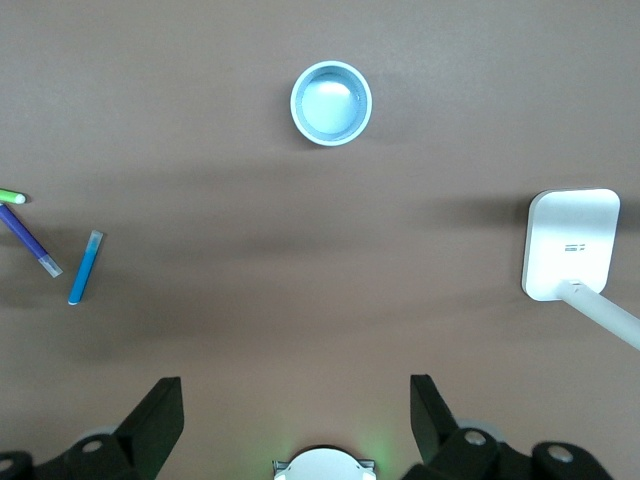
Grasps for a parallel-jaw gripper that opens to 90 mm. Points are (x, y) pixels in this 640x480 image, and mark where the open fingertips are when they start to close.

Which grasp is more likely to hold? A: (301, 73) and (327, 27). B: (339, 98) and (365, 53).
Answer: B

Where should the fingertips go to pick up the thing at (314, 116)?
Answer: [[350, 60], [359, 140]]

